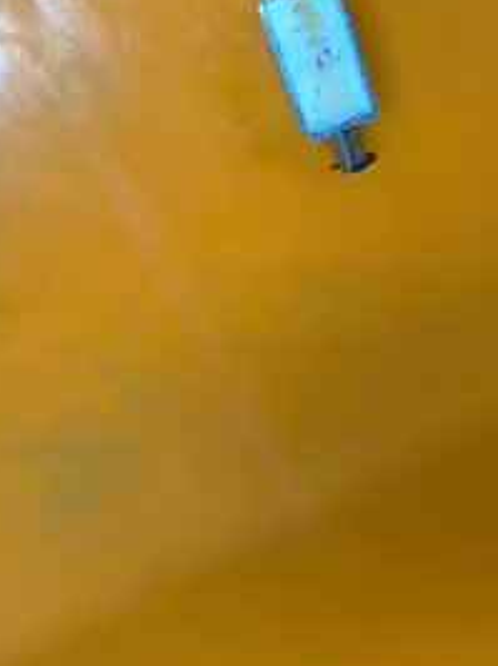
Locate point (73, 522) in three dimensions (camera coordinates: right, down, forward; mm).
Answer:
(-30, 32, 170)

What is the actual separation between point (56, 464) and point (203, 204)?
5.1 centimetres

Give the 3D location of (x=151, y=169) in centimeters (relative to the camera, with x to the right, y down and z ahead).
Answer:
(-1.5, -2.5, 15.0)

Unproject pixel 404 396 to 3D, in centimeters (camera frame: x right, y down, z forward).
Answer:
(2.6, 1.0, 16.4)

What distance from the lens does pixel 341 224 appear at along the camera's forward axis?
153 millimetres

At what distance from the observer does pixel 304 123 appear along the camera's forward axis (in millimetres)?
138

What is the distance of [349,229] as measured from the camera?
0.154 m

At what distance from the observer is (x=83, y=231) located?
153 mm

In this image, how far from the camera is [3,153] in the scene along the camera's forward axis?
0.148m

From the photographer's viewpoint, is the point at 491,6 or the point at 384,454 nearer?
the point at 491,6

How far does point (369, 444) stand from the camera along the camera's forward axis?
16.6 cm

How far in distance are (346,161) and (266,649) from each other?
0.298ft

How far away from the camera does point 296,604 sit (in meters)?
0.177

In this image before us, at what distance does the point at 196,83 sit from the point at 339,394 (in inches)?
2.17

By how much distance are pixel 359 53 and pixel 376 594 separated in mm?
95

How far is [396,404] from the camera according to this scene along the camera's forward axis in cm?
16.4

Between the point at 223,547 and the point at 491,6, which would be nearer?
the point at 491,6

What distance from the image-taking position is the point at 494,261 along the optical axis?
15.6cm

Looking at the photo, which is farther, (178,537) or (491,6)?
(178,537)
